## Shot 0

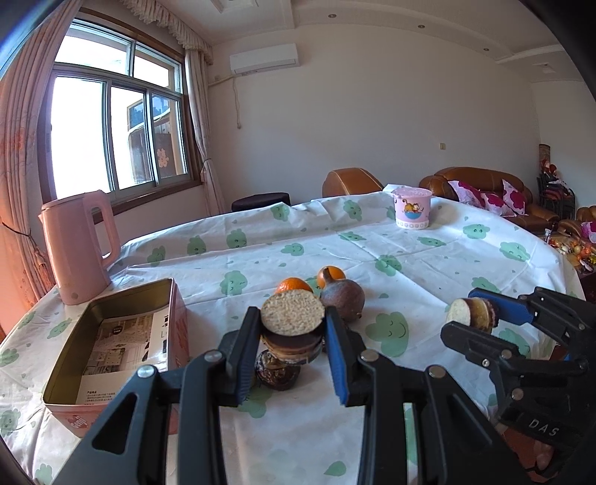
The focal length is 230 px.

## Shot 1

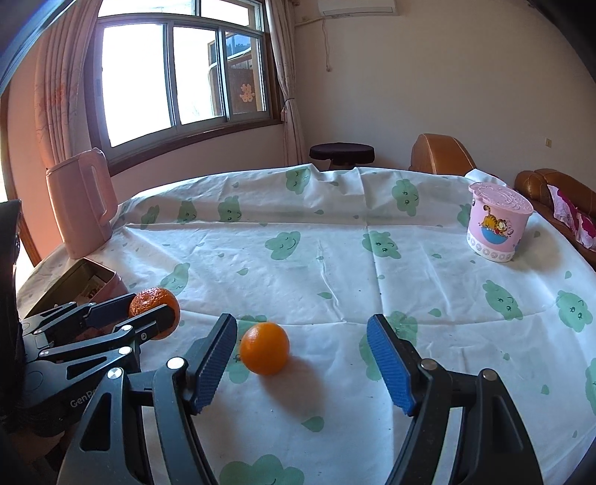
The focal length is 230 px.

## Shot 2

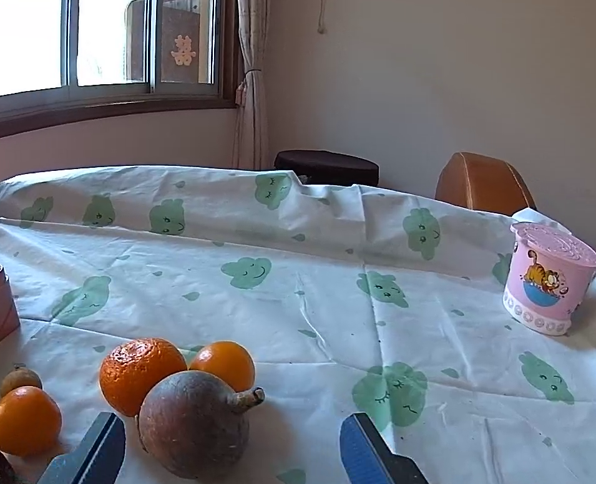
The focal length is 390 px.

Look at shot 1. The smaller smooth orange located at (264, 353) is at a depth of 0.5 ft.
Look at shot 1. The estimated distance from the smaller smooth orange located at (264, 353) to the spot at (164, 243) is 0.9 ft.
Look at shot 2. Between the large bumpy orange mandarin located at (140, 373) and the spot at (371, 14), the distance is 8.5 ft.
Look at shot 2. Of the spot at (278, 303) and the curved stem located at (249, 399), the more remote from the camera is the spot at (278, 303).
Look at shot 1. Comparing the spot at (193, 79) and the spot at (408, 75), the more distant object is the spot at (408, 75).
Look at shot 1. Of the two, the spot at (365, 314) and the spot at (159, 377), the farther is the spot at (365, 314).
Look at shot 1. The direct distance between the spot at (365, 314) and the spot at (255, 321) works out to 0.3 ft.
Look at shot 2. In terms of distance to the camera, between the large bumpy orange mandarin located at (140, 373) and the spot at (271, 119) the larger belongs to the spot at (271, 119).
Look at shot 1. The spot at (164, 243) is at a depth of 1.1 ft.
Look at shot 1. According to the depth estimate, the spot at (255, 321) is 0.6 ft from the camera.
